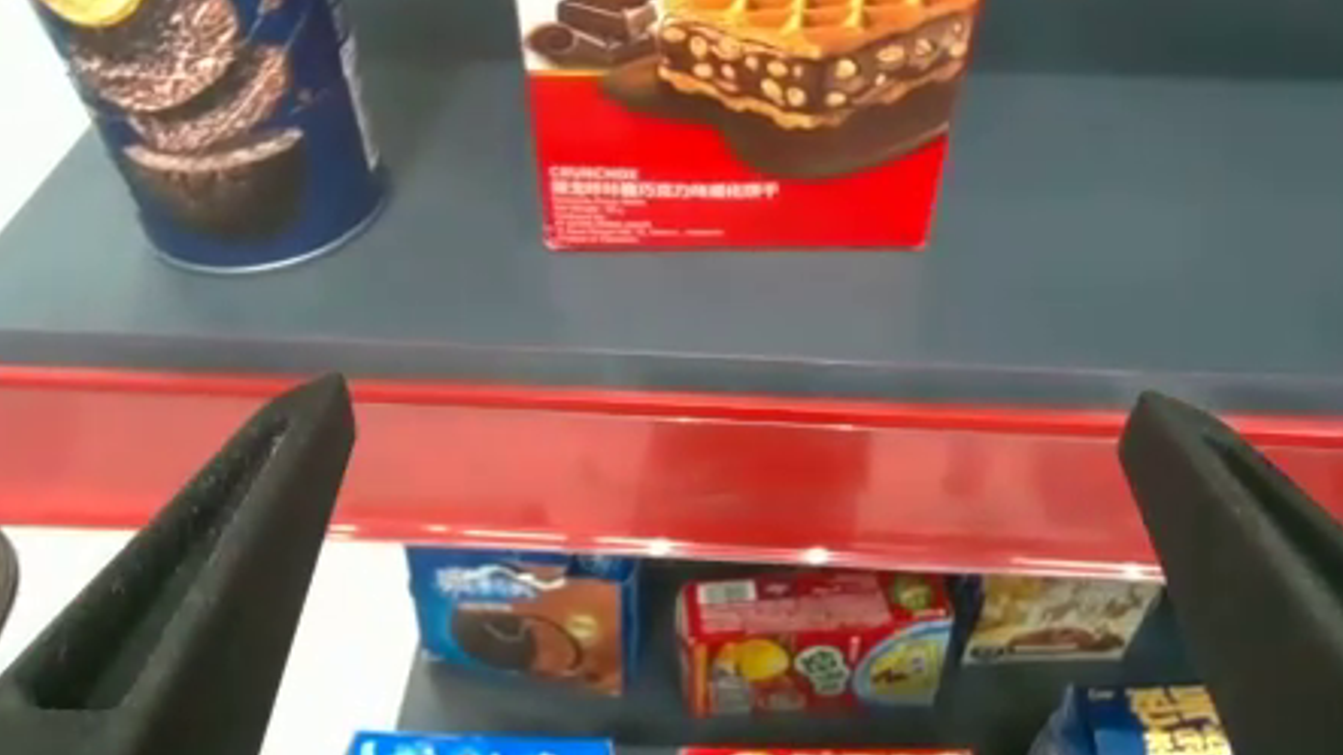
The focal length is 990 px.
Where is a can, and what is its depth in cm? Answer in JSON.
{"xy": [189, 4], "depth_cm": 20.4}
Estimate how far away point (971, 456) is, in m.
0.22
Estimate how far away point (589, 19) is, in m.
0.21
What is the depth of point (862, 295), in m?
0.24
